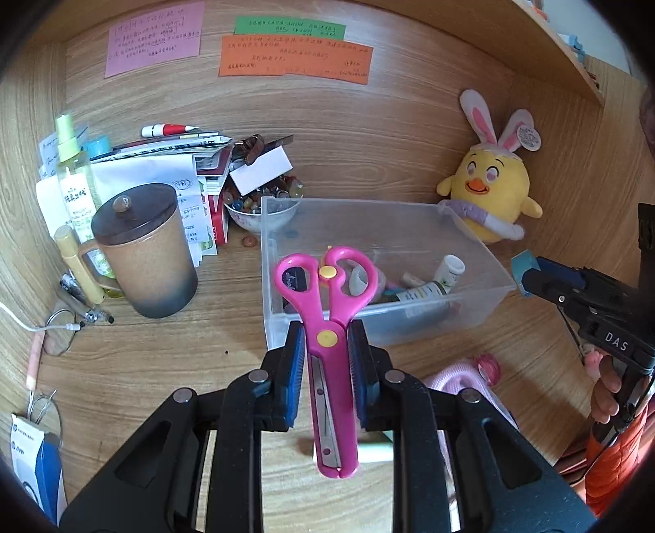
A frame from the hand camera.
Measured in 3D, the distance from point <516, 136> to the lidded brown mug located at <143, 253> is 56 centimeters.
Measured in 3D, the distance from point <256, 233> to point <394, 423> is 30 centimeters.
Measured in 3D, the distance from point <542, 250> to point <529, 357> is 23 centimeters.
